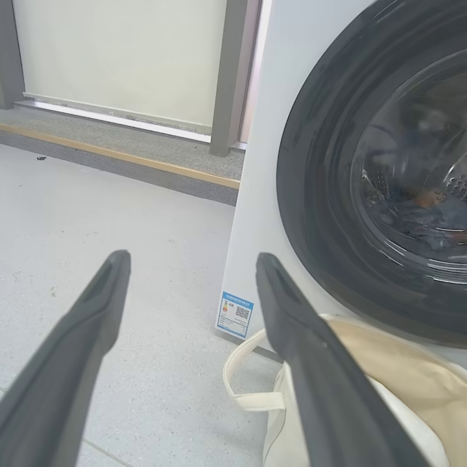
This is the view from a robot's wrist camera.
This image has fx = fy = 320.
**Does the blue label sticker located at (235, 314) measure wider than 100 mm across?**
no

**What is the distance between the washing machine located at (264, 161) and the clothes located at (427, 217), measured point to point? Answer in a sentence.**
The distance separating the washing machine located at (264, 161) and the clothes located at (427, 217) is roughly 260 mm.

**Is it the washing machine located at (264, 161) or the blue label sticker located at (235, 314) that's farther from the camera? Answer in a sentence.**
Out of the washing machine located at (264, 161) and the blue label sticker located at (235, 314), the one further from the camera is the blue label sticker.

